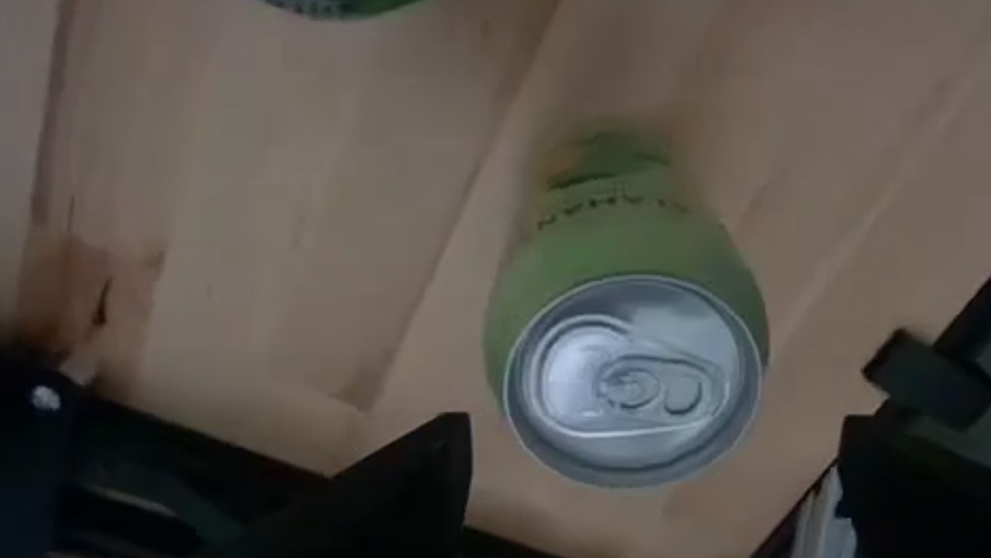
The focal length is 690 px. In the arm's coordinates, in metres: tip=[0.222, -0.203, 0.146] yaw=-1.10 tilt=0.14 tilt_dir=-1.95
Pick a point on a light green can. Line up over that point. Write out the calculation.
Light green can: pixel (624, 315)
Where the gripper would land: (635, 359)
Offset right in the picture ≈ -0.002 m
Offset up in the picture ≈ 0.010 m
Picture right, in the arm's axes = (cos(yaw), sin(yaw)) = (cos(-1.10), sin(-1.10)) = (0.454, -0.891)
Picture up, in the arm's axes = (-sin(yaw), cos(yaw)) = (0.891, 0.454)
Move = offset right × picture right + offset up × picture up = -0.002 × (0.454, -0.891) + 0.010 × (0.891, 0.454) = (0.008, 0.006) m
New position = tip + move = (0.222, -0.203) + (0.008, 0.006) = (0.230, -0.197) m
Distance to move = √(0.008² + 0.006²) = 0.010 m
Lined up before the move (within 0.02 m)? 0.010 < 0.02, so yes
